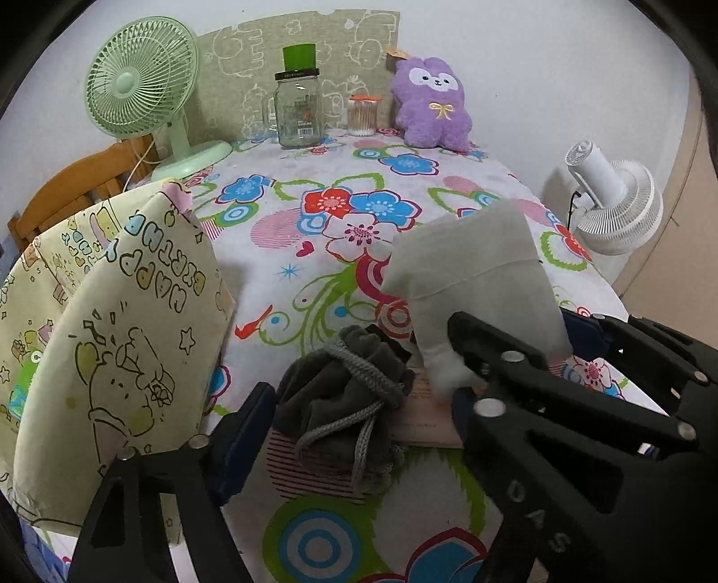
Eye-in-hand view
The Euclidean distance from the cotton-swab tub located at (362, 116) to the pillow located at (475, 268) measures 44 cm.
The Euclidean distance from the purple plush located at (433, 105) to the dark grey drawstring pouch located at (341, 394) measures 46 cm.
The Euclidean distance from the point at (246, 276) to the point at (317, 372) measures 12 cm.
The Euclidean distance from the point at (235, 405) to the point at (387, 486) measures 9 cm.
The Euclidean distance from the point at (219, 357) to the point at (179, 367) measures 5 cm.
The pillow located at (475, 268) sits 11 cm from the camera.
